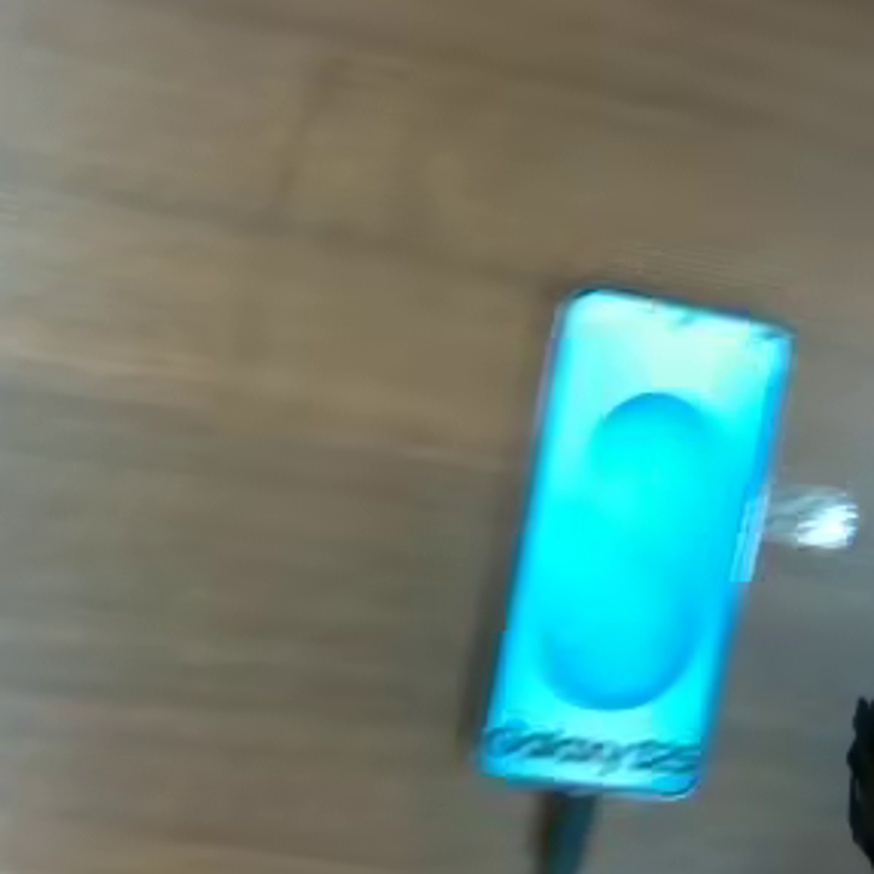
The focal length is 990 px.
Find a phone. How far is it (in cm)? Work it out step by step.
Location: (668, 370)
Opposite edges: (593, 788), (680, 306)
Size in the image = sqrt((680 - 593)^2 + (788 - 306)^2) = 490 px
True size ≈ 14.4 cm
Distance = focal length * true size / size in the image = 990 * 14.4 / 490 = 29.1 cm
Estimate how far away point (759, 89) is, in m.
0.291
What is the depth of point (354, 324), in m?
0.275
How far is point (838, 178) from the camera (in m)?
0.298
